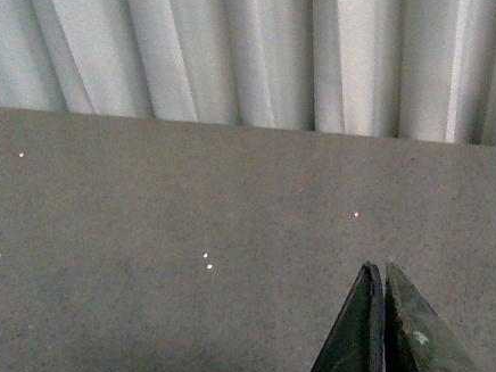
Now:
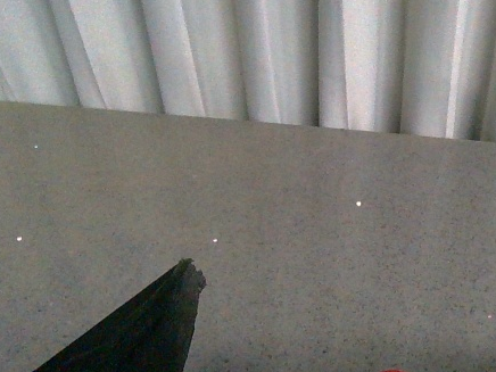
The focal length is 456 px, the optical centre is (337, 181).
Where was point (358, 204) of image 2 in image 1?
[356, 214]
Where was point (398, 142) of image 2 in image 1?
[397, 148]
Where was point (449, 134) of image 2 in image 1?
[450, 139]
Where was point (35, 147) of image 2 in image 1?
[20, 155]
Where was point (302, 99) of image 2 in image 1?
[297, 103]
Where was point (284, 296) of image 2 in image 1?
[278, 317]
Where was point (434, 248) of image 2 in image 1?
[435, 262]
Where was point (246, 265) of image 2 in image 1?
[237, 283]
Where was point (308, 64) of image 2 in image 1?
[303, 67]
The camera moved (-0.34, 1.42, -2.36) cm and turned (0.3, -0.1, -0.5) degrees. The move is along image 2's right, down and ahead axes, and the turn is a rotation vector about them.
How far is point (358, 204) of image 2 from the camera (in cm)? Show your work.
Same point in image 1: (356, 214)
Lens distortion: small
Corrected for the turn = (356, 214) rotated by (-0.3, 0.1, 0.5) degrees = (357, 217)
Shift in y = 217 - 204 = 13 px
Pixels from centre = 217 - 181 = 36 px
Depth = (focal length * move down - pixels from centre * move ahead) / shift = (456 * 1.42 - 36 * (-2.36)) / 13 = (647.52 - (-84.96)) / 13 = 732.48 / 13 = 56.3 cm
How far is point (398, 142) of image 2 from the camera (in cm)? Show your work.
Same point in image 1: (397, 148)
Lens distortion: small
Corrected for the turn = (397, 148) rotated by (-0.3, 0.1, 0.5) degrees = (398, 151)
Shift in y = 151 - 142 = 9 px, too small to triangulate
Estimated depth ≈ 72.9 cm
